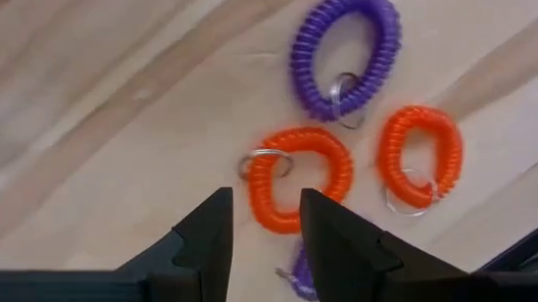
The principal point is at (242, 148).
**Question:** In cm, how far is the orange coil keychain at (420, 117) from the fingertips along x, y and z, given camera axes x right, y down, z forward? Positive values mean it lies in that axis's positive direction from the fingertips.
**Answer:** (7.9, -3.4, 5.6)

